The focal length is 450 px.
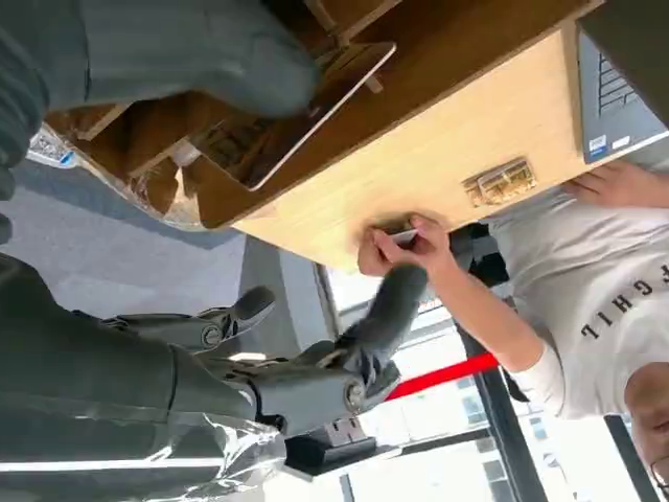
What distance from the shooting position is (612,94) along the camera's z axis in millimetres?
406

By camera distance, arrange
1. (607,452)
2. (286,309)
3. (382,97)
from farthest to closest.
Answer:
1. (607,452)
2. (286,309)
3. (382,97)

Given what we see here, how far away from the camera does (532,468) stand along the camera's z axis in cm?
297.0

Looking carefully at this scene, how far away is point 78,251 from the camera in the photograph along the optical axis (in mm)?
1892

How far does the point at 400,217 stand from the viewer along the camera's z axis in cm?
56.1

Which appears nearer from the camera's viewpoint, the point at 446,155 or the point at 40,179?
the point at 446,155

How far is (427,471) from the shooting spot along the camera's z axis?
3.502m

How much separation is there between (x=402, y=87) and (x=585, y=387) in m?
0.866

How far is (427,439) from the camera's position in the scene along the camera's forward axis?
3.572 m

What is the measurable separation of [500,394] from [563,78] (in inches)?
125.20

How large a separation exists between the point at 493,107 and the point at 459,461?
354.2 centimetres

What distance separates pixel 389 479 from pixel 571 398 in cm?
318.6

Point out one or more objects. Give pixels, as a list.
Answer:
- card (293, 114)

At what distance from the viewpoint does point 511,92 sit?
1.263 ft

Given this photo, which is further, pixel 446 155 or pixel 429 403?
pixel 429 403

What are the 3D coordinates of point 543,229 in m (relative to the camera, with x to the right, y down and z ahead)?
(0.418, -0.043, 0.921)

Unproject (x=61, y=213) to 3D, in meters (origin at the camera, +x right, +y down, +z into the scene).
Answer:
(-1.019, -0.139, 1.639)

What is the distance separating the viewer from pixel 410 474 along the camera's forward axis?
3563 millimetres
